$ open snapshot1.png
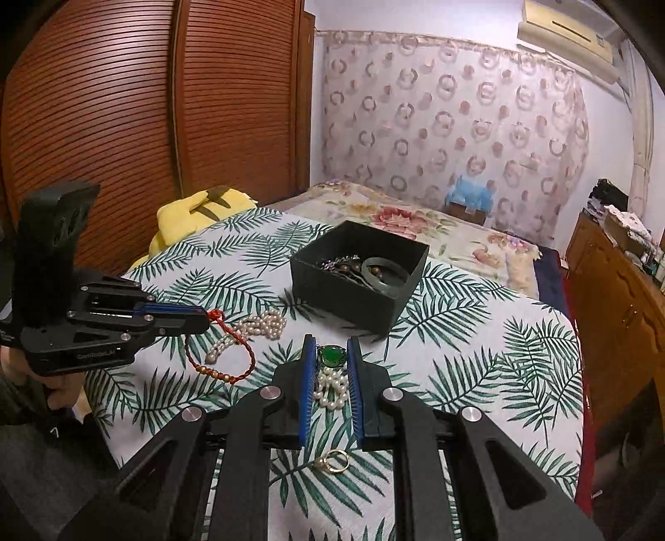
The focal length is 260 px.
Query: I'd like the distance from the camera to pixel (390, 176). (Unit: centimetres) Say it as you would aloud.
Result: Two hundred five centimetres.
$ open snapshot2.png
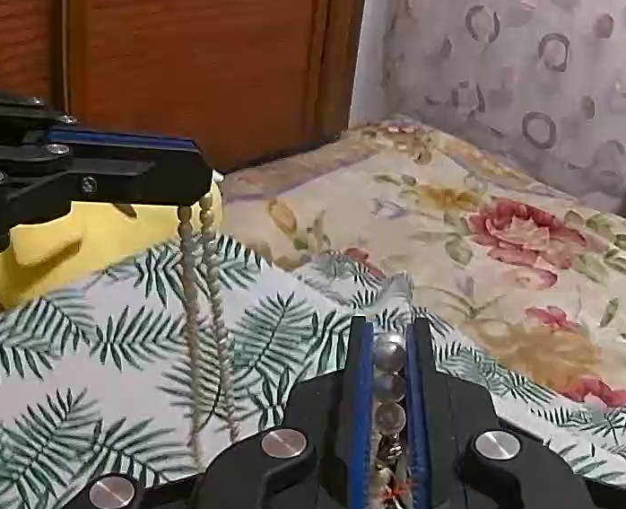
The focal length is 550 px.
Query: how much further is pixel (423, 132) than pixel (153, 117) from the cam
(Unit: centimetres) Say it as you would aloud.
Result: Forty-four centimetres.
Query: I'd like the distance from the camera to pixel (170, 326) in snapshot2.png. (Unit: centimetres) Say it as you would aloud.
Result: Forty-seven centimetres.
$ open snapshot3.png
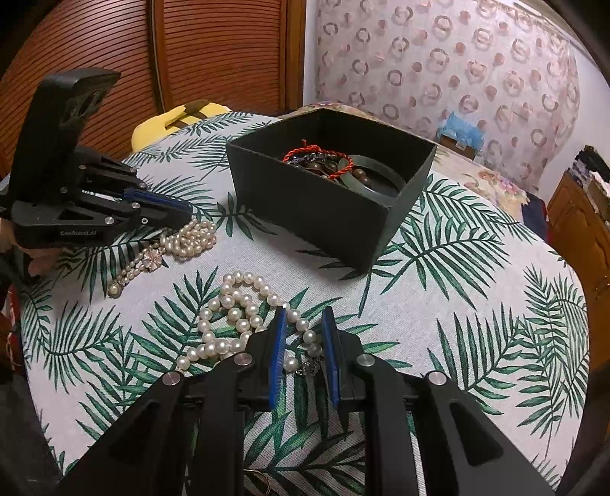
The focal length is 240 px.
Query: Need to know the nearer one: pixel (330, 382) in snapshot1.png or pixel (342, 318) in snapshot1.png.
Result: Pixel (330, 382) in snapshot1.png.
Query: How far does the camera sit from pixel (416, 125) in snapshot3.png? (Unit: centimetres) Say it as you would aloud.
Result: One hundred fifty-eight centimetres.
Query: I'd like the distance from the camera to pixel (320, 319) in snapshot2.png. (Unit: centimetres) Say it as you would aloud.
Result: Forty-nine centimetres.
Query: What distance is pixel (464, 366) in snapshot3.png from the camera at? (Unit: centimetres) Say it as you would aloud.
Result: Eleven centimetres.
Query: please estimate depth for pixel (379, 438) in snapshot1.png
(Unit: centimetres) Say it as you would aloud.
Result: Six centimetres.
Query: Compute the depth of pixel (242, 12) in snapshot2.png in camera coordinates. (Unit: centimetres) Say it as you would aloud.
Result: One hundred fourteen centimetres.
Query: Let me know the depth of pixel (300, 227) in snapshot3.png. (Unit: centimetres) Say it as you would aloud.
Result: Sixteen centimetres.
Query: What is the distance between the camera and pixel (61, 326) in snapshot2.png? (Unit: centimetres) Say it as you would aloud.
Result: Forty-six centimetres.
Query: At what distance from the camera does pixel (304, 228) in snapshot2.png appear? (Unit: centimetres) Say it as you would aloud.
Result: One hundred nine centimetres.
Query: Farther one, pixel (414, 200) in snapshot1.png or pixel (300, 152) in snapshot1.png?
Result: Pixel (414, 200) in snapshot1.png.
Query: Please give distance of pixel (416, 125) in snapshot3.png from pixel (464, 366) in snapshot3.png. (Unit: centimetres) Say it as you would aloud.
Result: Two hundred six centimetres.
